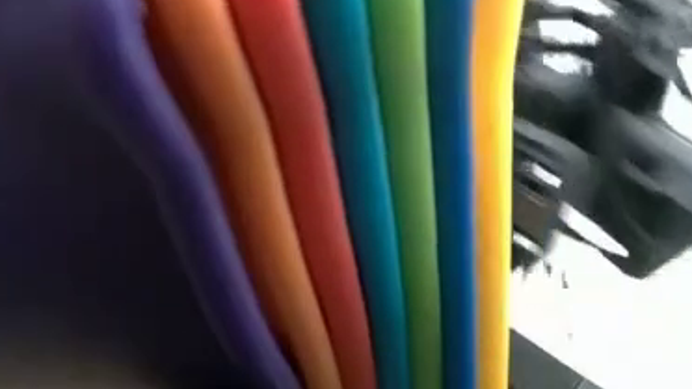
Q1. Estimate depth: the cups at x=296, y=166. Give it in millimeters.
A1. 67 millimeters

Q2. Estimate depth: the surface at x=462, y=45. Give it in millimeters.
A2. 67 millimeters

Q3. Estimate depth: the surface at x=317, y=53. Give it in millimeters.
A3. 64 millimeters

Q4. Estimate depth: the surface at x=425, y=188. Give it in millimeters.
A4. 70 millimeters

